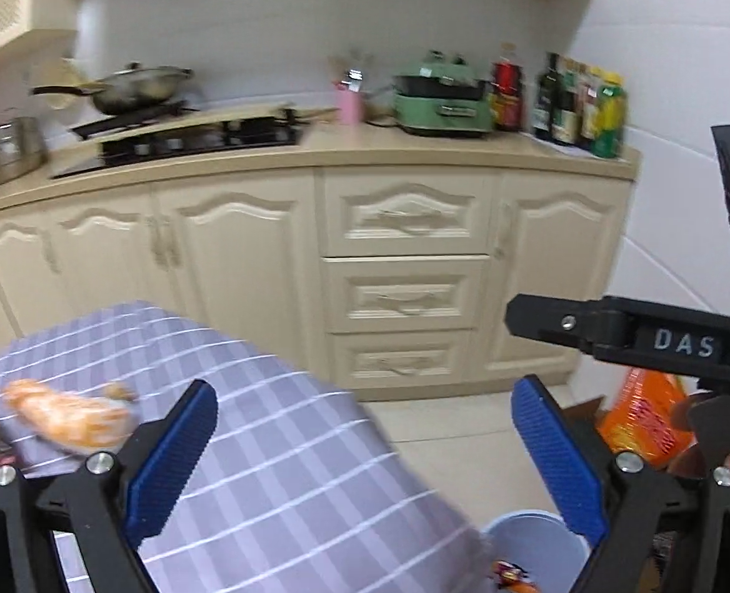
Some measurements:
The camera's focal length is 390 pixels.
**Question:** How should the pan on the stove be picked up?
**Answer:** Grip it firmly by its long handle and keep it level, checking first that it isn't hot.

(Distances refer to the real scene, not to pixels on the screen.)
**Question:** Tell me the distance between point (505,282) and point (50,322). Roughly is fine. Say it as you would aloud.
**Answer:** one thousand four hundred forty-six millimetres

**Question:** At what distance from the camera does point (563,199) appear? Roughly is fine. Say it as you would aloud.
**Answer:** eight hundred thirty-nine millimetres

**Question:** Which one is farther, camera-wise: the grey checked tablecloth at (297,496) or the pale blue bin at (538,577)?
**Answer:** the pale blue bin

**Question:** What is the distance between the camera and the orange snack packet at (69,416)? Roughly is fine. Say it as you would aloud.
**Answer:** two hundred twenty-one millimetres

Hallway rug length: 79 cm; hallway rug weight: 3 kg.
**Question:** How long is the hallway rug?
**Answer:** The hallway rug is 79 cm long.

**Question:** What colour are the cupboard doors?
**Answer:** The cupboard doors are cream.

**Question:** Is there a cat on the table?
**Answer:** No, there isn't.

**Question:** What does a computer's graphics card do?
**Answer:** It produces the images that are shown on the screen.

